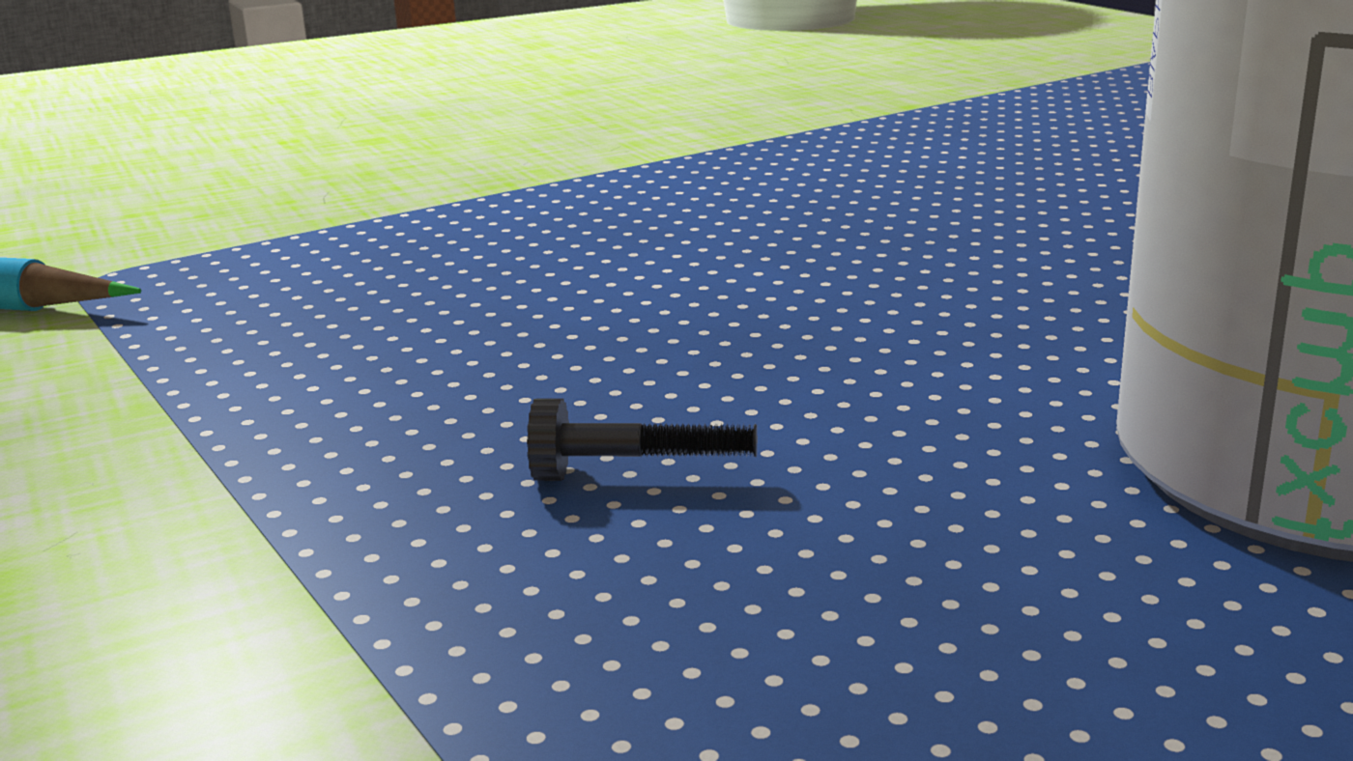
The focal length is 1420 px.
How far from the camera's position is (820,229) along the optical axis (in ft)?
1.237

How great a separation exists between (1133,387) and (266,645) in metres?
0.144

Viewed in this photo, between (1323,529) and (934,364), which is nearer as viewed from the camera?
(1323,529)

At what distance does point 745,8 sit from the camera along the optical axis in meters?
0.661

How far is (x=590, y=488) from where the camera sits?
0.246 metres

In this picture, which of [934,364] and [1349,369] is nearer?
[1349,369]

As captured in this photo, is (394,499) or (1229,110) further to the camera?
(394,499)

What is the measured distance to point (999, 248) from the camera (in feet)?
1.170

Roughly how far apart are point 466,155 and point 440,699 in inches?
11.86

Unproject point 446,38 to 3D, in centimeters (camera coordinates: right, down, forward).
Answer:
(-10.9, -16.3, 67.5)

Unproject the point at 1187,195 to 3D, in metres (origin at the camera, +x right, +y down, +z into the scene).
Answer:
(0.076, -0.028, 0.212)

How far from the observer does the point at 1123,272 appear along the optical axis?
33.7 cm

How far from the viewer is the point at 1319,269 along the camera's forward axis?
198 millimetres

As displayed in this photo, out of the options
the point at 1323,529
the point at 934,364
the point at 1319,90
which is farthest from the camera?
the point at 934,364

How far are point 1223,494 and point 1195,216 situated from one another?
0.142 ft

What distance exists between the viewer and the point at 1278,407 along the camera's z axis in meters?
0.208

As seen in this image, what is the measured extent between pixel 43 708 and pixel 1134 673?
5.82 inches

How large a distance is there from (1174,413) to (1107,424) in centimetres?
3.8

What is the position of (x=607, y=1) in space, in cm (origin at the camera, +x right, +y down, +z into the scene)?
(-17.9, -98.0, 367.6)

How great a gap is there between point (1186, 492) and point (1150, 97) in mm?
63

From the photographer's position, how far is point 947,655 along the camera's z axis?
0.197m

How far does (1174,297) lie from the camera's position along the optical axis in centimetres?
21.9

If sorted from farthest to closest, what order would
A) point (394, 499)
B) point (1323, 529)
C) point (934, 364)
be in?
point (934, 364) → point (394, 499) → point (1323, 529)
